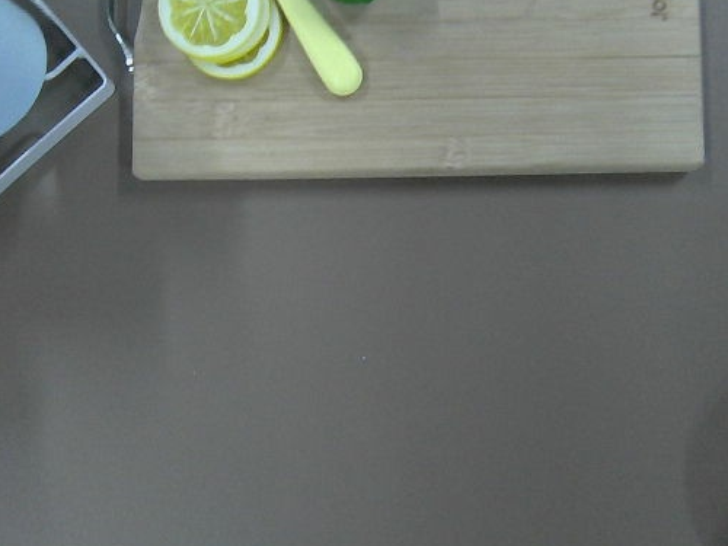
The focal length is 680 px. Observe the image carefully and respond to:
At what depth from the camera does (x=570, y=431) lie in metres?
0.401

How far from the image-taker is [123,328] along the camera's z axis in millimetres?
401

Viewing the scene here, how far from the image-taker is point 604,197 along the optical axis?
409 millimetres

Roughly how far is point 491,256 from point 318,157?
118 mm

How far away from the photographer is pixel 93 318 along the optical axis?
40.1 centimetres

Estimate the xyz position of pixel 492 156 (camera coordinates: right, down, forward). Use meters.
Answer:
(0.075, -0.068, 0.396)

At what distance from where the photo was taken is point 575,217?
408 mm

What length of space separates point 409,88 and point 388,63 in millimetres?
20

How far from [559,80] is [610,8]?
0.054 meters

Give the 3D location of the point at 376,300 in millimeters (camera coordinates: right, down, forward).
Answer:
(7, 16, 404)

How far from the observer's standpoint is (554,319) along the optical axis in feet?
1.326

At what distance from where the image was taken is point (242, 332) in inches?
15.82

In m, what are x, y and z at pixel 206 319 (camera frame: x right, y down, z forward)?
(-0.094, 0.028, 0.402)

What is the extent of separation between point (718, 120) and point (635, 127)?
0.187ft

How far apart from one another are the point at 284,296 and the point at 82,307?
121mm

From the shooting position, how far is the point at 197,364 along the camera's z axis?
401mm

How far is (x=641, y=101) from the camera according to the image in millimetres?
399

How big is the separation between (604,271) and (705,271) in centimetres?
5.9
